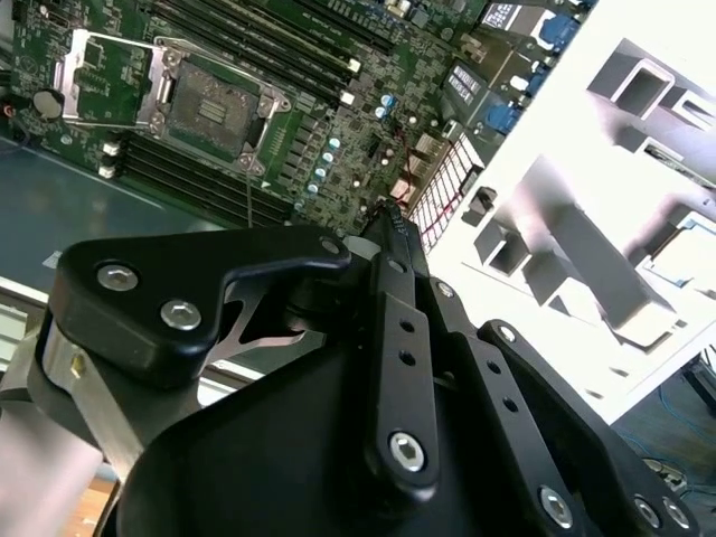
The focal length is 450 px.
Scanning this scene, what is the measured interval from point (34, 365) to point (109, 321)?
1.16 inches

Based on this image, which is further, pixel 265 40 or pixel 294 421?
pixel 265 40

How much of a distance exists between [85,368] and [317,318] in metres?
0.053

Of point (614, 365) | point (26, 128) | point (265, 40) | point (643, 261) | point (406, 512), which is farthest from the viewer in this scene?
point (614, 365)

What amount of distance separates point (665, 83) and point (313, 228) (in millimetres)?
293

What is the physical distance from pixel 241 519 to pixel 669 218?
0.435m

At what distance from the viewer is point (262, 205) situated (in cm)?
36.8

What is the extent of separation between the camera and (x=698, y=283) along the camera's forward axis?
0.418 meters

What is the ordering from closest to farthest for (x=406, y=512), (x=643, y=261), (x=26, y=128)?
(x=406, y=512)
(x=26, y=128)
(x=643, y=261)

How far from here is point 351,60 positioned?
0.954 ft

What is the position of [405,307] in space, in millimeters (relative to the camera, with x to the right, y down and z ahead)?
(11, 10, 103)

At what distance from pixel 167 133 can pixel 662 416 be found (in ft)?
6.537

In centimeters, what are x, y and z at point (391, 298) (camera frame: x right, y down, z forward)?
(0.8, 0.8, 10.4)

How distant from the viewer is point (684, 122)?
0.331 metres

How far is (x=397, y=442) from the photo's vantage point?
0.067 metres

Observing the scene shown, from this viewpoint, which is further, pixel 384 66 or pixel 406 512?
pixel 384 66

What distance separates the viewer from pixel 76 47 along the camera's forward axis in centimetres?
26.2

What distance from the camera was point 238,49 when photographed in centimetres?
30.7

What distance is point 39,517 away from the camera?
36.8 cm

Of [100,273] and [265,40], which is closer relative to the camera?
[100,273]

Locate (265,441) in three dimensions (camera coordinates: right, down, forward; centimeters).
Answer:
(-1.3, 2.6, 6.5)

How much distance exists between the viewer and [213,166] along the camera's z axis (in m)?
0.354

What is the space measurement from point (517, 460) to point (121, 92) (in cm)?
36.2
